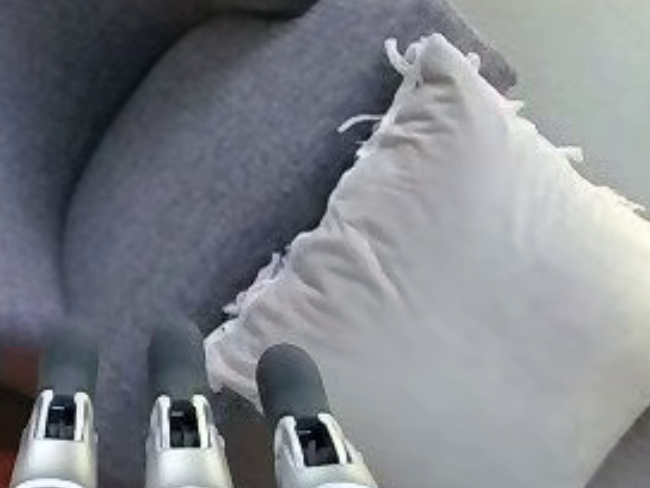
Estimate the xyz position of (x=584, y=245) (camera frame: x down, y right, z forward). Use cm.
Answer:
(-0.4, 21.6, 77.3)

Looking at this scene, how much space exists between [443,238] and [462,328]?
8.3cm

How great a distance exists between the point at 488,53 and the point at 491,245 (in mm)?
236

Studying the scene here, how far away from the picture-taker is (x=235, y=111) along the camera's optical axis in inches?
35.44

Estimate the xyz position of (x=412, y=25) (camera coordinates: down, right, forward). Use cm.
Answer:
(-22.4, 8.3, 80.3)

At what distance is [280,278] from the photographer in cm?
76.7

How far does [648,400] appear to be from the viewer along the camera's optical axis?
83.7 cm

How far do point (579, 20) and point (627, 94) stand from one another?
18.1 centimetres

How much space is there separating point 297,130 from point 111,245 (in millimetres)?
323

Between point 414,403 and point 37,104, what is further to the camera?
point 37,104

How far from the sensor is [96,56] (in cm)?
122.4

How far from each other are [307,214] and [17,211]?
538 millimetres

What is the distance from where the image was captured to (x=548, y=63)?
1.234 meters

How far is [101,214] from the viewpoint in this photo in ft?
3.461

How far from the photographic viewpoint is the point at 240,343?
762 millimetres

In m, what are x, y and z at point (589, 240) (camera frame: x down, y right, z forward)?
(-0.008, 0.221, 0.777)

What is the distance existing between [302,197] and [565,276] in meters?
0.241

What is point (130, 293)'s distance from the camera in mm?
872

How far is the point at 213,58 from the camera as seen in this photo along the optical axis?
1.040 metres

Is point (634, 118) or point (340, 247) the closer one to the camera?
point (340, 247)

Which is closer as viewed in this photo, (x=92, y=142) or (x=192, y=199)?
(x=192, y=199)
